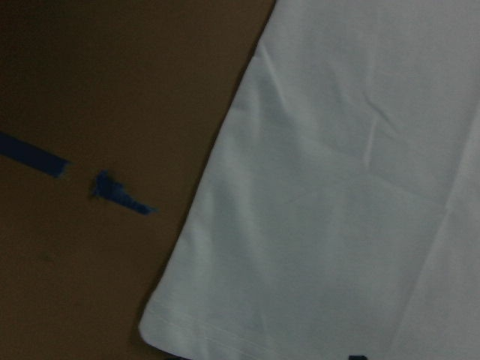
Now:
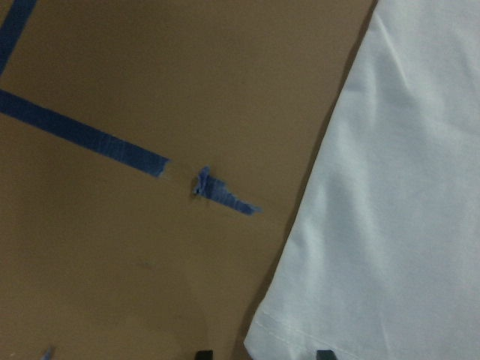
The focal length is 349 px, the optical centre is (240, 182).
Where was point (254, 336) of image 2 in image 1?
[146, 321]
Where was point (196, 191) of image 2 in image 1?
[94, 192]
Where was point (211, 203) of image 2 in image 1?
[108, 203]
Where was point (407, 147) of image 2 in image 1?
[285, 159]
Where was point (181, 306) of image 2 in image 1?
[78, 297]
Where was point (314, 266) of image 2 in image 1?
[201, 261]
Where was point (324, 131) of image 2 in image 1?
[215, 143]
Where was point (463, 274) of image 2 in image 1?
[328, 268]
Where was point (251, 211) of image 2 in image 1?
[147, 211]
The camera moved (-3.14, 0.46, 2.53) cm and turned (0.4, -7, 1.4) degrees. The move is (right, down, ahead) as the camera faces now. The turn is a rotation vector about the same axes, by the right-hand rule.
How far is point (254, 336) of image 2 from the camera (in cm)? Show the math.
Same point in image 1: (146, 321)
Lens distortion: small
Corrected for the turn = (146, 321) rotated by (-0.4, 7, -1.4) degrees = (194, 322)
Shift in x = 194 − 254 = -60 px
Pixels from centre = 194 − 240 = -46 px
Depth = (focal length × move right − pixels from centre × move ahead) ÷ shift = (349 × (-3.14) − (-46) × 2.53) ÷ (-60) = (-1095.86 − (-116.38)) ÷ (-60) = -979.48 ÷ (-60) = 16.3 cm
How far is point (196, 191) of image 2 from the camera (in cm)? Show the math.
Same point in image 1: (94, 192)
Lens distortion: small
Corrected for the turn = (94, 192) rotated by (-0.4, 7, -1.4) degrees = (142, 197)
Shift in x = 142 − 196 = -54 px
Pixels from centre = 142 − 240 = -98 px
Depth = (focal length × move right − pixels from centre × move ahead) ÷ shift = (349 × (-3.14) − (-98) × 2.53) ÷ (-54) = (-1095.86 − (-247.94)) ÷ (-54) = -847.92 ÷ (-54) = 15.7 cm
